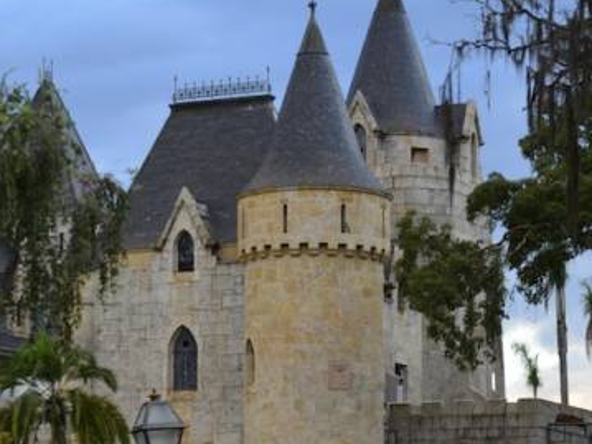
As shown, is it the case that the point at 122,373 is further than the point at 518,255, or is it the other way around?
the point at 122,373

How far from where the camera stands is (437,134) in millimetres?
55393

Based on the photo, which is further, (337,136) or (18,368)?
(337,136)

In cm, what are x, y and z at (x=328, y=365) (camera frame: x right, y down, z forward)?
(85, 368, 4716)

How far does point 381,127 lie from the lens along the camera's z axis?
5476 cm

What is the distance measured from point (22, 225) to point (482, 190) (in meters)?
11.0

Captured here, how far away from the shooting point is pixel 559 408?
45.6m

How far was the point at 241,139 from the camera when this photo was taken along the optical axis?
54093mm

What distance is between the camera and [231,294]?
51.0 m

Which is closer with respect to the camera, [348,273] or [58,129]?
[58,129]

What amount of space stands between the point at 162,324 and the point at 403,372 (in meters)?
7.01

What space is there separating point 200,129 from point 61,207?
45.3 ft

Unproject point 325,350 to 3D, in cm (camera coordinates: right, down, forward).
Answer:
(76, 331, 4723)

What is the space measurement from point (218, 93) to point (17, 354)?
15.4 m

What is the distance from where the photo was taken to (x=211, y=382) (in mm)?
50763

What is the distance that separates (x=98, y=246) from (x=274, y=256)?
721 cm

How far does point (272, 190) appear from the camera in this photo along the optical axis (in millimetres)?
48363

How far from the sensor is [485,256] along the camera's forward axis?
42.5 m

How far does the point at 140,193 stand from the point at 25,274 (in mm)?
13428

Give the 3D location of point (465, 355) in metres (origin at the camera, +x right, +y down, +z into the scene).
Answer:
(3.97, 3.13, 43.24)

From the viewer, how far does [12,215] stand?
39234 millimetres
